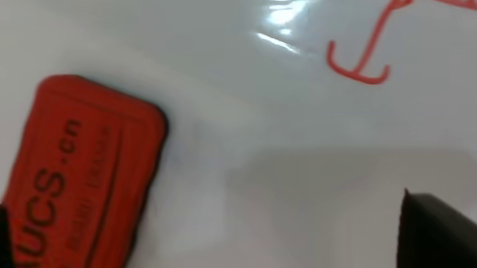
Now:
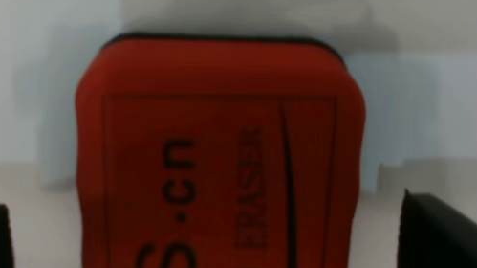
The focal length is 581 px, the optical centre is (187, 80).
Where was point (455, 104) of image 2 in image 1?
[227, 156]
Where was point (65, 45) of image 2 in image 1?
[42, 61]
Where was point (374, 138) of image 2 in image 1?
[181, 162]
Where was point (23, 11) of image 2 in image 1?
[28, 38]
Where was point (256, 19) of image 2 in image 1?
[139, 78]
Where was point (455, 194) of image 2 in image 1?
[217, 210]
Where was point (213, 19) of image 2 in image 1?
[118, 71]
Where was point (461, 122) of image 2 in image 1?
[228, 168]
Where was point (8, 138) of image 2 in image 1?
out of view
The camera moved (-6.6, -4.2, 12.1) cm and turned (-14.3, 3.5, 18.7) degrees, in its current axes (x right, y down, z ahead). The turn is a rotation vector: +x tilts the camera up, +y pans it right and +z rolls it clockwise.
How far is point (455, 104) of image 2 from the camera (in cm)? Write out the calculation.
Same point in image 1: (227, 156)
Lens distortion: small
Corrected for the turn = (227, 156) rotated by (14.3, -3.5, -18.7) degrees = (191, 2)
Parallax in x = 191 - 455 = -264 px
Pixels from centre = 191 - 187 = 4 px
Depth = (focal length * move right - pixels from centre * move ahead) / parallax = (581 * (-6.6) - 4 * 12.1) / (-264) = (-3834.6 - 48.4) / (-264) = -3883 / (-264) = 14.7 cm
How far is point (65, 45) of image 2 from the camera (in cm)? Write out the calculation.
Same point in image 1: (42, 61)
Lens distortion: small
Corrected for the turn = (42, 61) rotated by (14.3, -3.5, -18.7) degrees = (-23, -31)
Parallax in x = -23 - 65 = -88 px
Pixels from centre = -23 - 187 = -210 px
Depth = (focal length * move right - pixels from centre * move ahead) / parallax = (581 * (-6.6) - (-210) * 12.1) / (-88) = (-3834.6 - (-2541)) / (-88) = -1293.6 / (-88) = 14.7 cm
